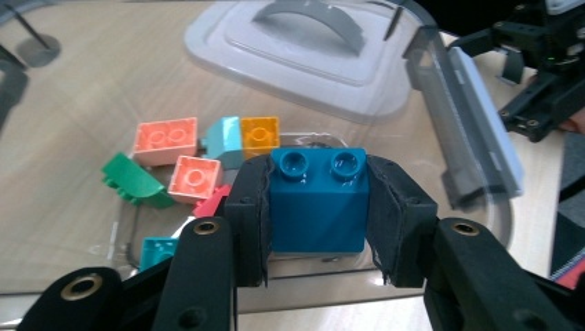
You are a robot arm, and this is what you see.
Query: hey which is further back, the dark teal two-stud block @ <318, 200> or the salmon one-stud block @ <196, 181>
Result: salmon one-stud block
Query: What's the depth of the surface at <308, 276> in this frame in m? Roughly is fine.
Result: 0.10
Query: Need depth of the orange block @ <260, 134> from the camera. (in m) Roughly is fine.
Result: 0.25
Query: camera to the surface at <182, 126> distance pls
(in m) Roughly is fine.
Result: 0.25
